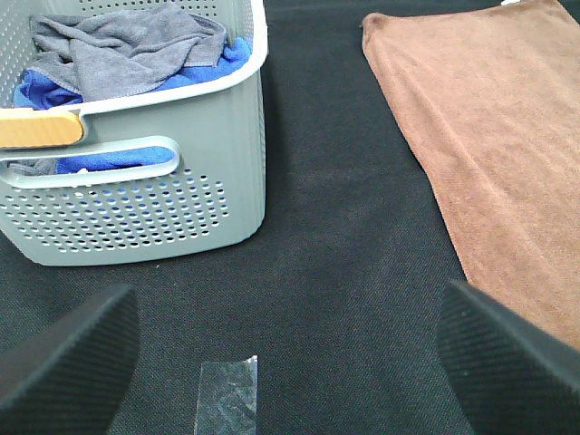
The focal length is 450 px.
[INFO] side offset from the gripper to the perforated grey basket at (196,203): 0.072 meters left
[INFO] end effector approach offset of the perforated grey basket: 0.239 meters
